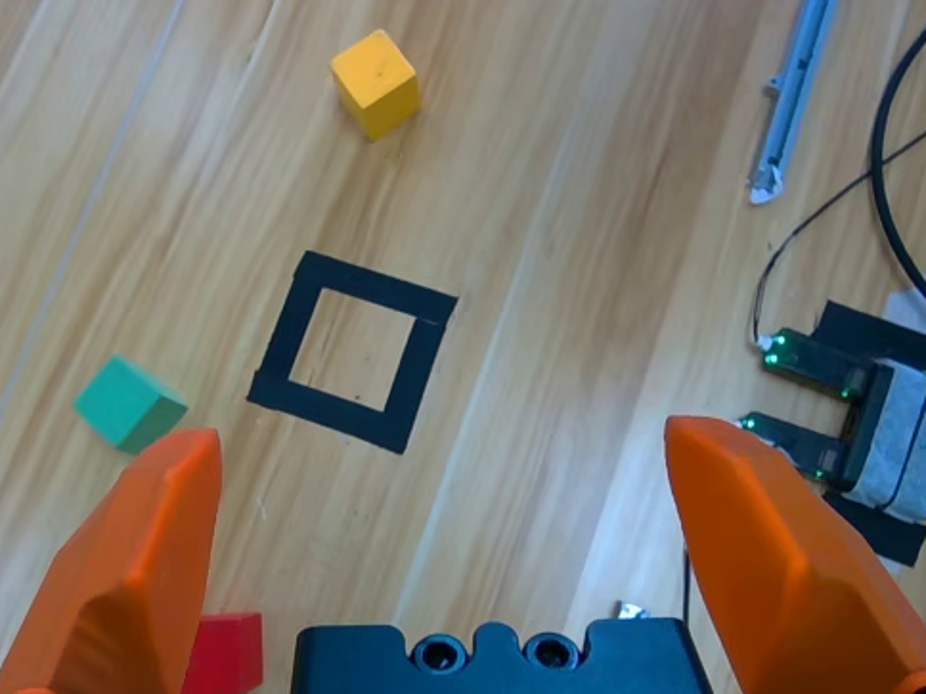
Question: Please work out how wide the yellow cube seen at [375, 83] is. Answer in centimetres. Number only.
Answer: 4.7

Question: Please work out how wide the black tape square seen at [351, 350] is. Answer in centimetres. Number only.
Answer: 10.0

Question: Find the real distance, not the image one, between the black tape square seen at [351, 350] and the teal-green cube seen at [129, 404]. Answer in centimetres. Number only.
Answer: 13.3

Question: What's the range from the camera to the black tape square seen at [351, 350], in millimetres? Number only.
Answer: 462

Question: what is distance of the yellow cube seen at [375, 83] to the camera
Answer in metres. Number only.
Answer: 0.450

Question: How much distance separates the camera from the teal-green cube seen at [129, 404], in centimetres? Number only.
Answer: 43.0

